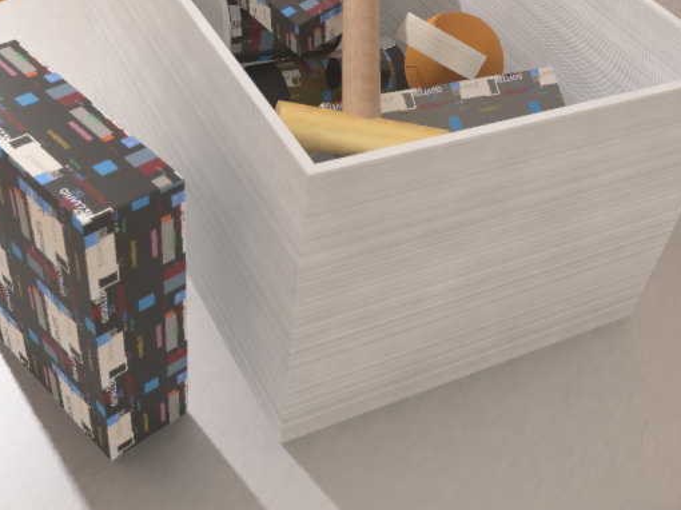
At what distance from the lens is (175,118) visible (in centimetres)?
60.0

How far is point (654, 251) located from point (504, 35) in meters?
0.223

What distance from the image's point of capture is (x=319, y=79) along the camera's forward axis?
30.54 inches

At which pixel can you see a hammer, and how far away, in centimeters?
(358,79), 57.5 centimeters

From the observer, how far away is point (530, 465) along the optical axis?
0.585 meters

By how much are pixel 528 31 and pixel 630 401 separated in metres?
0.297

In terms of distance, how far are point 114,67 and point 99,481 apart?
1.095ft

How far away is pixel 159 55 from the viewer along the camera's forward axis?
0.596 m

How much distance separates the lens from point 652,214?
0.606m

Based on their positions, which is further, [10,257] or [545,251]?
[545,251]

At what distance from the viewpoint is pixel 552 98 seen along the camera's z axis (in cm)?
65.4

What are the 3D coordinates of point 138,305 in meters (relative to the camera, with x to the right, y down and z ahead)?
(-0.108, 0.027, 0.485)

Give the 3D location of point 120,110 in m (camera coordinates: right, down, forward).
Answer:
(-0.177, -0.117, 0.734)

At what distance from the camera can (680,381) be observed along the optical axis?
65.2 centimetres

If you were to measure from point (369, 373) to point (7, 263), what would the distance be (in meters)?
0.227

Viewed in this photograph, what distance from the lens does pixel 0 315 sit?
0.588 meters
